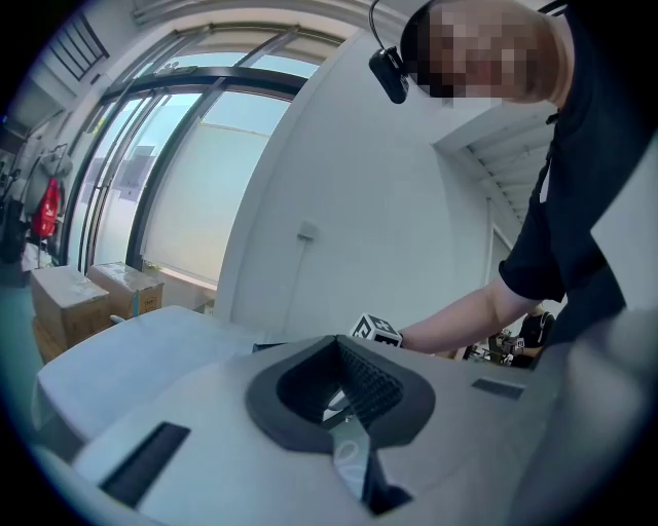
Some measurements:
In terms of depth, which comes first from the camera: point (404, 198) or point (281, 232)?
point (281, 232)

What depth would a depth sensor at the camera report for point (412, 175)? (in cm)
103.7

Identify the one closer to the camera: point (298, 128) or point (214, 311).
point (214, 311)

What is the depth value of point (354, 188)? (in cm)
88.6

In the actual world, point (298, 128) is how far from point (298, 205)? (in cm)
51.2

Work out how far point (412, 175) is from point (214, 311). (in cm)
158.6

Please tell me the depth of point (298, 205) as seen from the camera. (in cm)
79.2

